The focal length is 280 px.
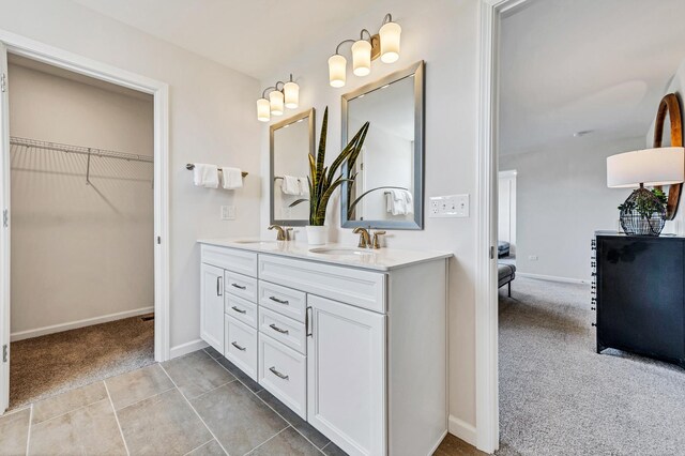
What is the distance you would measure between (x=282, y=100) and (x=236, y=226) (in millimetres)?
1140

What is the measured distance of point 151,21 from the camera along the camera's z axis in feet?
6.28

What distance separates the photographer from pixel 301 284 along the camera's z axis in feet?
4.47

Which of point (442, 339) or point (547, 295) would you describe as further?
point (547, 295)

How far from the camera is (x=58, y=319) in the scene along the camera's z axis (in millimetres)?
2564

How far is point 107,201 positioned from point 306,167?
2174mm

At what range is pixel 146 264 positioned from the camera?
3.08m

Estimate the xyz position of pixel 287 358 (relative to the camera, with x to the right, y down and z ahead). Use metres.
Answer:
(-0.28, 0.66, 1.44)

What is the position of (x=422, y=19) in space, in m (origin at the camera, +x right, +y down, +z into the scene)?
(0.43, -1.11, 1.52)

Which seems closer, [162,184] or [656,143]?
[162,184]

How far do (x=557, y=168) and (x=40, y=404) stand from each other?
6.75 metres

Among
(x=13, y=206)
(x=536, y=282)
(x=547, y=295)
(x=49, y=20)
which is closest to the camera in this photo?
(x=49, y=20)

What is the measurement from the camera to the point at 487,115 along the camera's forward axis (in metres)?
1.29

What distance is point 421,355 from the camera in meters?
1.21

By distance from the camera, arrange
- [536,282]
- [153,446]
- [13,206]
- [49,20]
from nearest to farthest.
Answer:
[153,446]
[49,20]
[13,206]
[536,282]

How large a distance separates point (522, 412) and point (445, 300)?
0.80m

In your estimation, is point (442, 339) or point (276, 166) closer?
point (442, 339)

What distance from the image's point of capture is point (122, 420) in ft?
4.80

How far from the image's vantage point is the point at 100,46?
1.85 m

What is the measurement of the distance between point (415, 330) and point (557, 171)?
5352 millimetres

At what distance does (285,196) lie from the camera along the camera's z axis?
2434mm

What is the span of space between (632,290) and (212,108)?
3.58 meters

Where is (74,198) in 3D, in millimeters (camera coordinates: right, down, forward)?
(-2508, -275, 2652)
